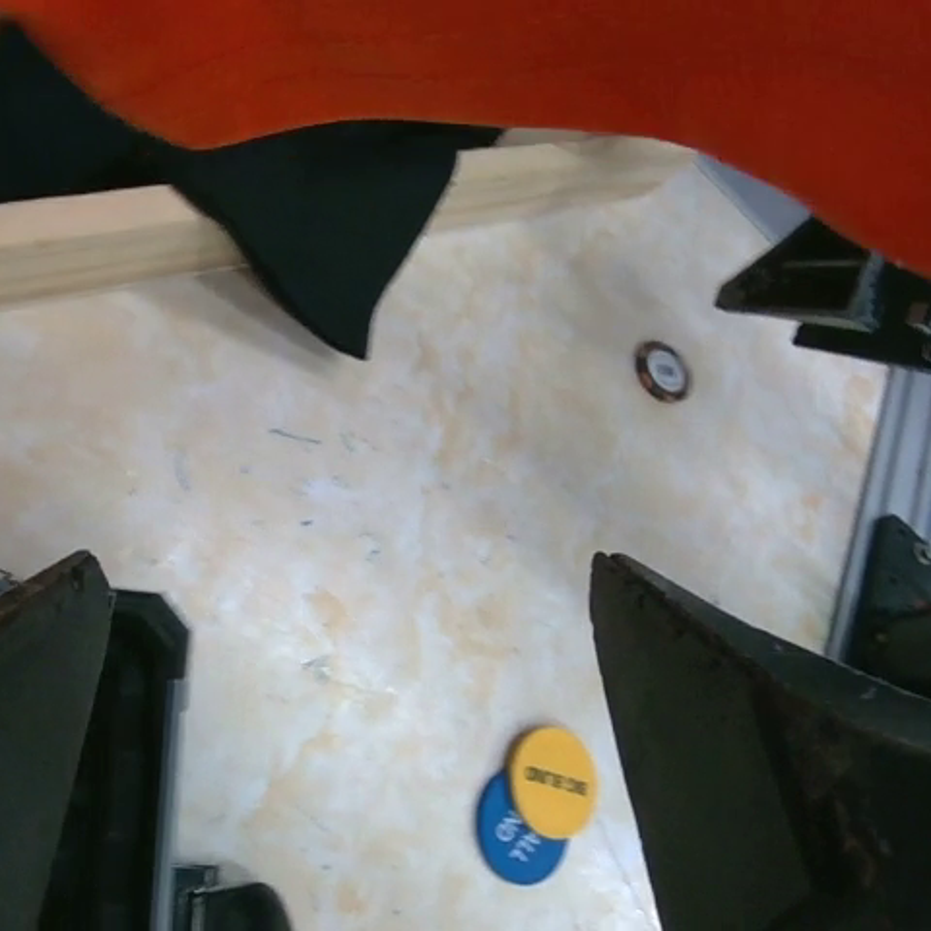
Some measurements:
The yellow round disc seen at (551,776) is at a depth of 37.5cm.
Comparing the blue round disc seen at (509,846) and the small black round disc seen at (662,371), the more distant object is the small black round disc.
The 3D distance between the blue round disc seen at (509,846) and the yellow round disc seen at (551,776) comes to 3.6cm.
